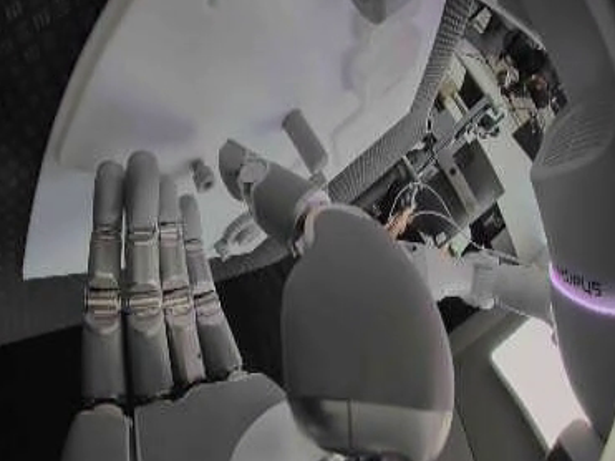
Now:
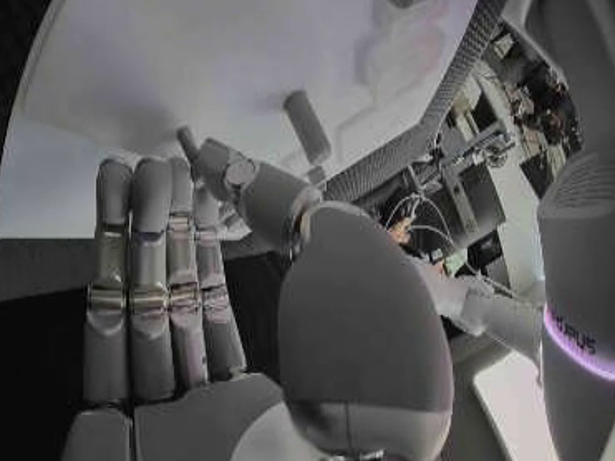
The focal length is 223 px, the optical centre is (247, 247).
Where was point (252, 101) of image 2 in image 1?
[255, 124]
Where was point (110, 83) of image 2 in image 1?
[135, 124]
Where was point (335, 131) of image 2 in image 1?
[330, 137]
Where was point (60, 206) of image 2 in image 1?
[85, 241]
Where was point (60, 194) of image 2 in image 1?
[86, 229]
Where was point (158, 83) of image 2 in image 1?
[175, 120]
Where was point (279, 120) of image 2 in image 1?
[279, 137]
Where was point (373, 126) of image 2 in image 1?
[365, 126]
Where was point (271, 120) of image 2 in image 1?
[272, 138]
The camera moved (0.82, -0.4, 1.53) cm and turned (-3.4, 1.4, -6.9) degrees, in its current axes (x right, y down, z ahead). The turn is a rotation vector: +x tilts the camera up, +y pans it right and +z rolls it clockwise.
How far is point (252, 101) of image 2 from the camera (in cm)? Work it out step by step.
Match in image 1: (255, 124)
Lens distortion: too large to triangulate
Estimated depth ≈ 13.5 cm
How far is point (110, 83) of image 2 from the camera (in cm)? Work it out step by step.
Match in image 1: (135, 124)
Lens distortion: too large to triangulate
Estimated depth ≈ 7.5 cm
